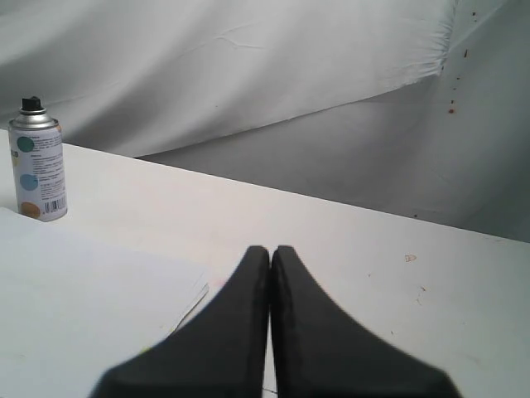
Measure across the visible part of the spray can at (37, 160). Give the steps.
Physical span ~ 17.2 cm
Edge pixels: (30, 97), (45, 221)
Span in pixels = sqrt((45 - 30)**2 + (221 - 97)**2) = 125 px
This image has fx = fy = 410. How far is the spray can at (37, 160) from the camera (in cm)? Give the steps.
Depth = focal length * physical span / span in pixels = 410 * 17.2 / 125 = 56.4 cm
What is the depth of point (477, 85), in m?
0.828
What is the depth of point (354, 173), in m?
0.965
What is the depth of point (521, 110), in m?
0.827
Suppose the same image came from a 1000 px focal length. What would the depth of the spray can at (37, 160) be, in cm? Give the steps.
Depth = focal length * physical span / span in pixels = 1000 * 17.2 / 125 = 137.6 cm
